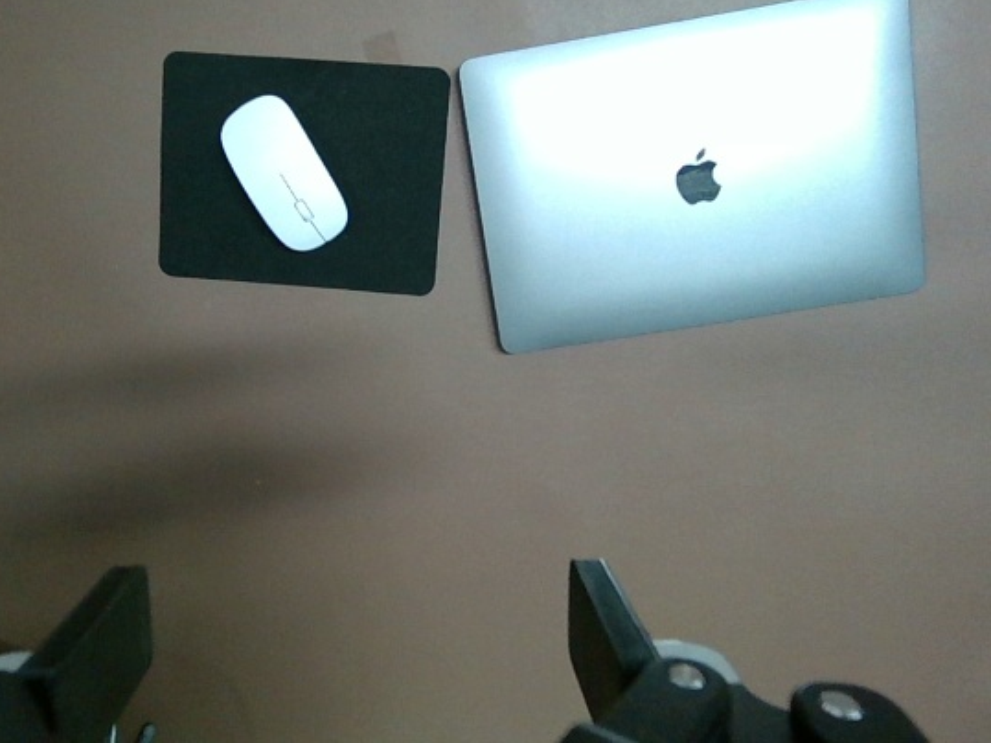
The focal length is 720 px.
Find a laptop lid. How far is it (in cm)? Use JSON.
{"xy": [716, 168], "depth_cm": 49.5}
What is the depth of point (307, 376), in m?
0.542
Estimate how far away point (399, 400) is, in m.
0.541
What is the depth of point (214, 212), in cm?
52.4
